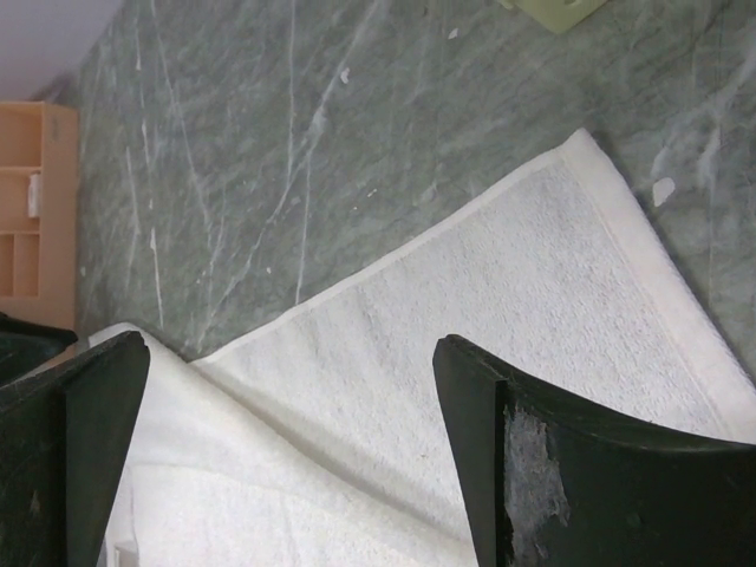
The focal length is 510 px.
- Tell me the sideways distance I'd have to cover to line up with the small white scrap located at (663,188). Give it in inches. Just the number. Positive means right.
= 5.7
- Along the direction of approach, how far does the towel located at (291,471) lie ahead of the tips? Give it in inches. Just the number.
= 1.1
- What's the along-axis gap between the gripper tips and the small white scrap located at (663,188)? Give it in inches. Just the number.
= 3.0
